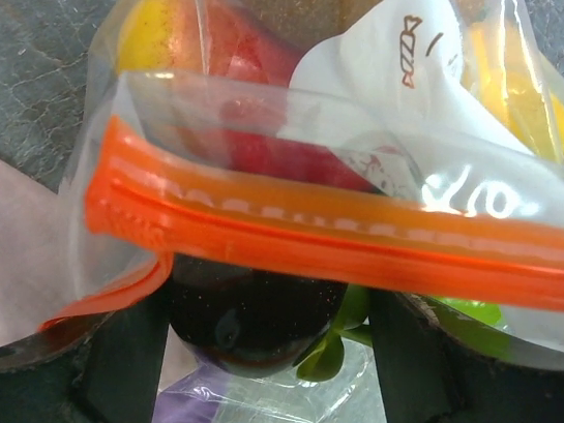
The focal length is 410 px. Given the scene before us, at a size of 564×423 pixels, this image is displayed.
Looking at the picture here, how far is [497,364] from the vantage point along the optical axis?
6.3cm

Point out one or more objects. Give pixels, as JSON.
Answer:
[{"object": "zip-top bag", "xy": [248, 108]}, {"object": "red-and-yellow fruit", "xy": [207, 56]}]

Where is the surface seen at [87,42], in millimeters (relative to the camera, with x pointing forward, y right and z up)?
(152, -74, 64)

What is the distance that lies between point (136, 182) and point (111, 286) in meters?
0.043

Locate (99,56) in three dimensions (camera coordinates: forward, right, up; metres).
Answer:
(0.153, -0.070, 0.059)

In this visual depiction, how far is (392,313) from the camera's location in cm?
11.5

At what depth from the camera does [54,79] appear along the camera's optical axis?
145 mm

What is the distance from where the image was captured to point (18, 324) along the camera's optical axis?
126 millimetres

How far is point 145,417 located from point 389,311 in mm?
77

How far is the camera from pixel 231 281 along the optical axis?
0.360 ft

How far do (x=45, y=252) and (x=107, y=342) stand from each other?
6.1cm

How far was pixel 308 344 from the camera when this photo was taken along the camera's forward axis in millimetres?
120

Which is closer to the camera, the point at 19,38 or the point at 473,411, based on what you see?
the point at 473,411

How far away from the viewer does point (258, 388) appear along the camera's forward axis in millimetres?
173

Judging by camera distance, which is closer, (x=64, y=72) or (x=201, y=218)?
(x=201, y=218)

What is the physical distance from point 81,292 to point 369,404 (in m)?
0.150

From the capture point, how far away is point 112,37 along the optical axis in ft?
0.509

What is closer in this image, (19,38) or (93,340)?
(93,340)
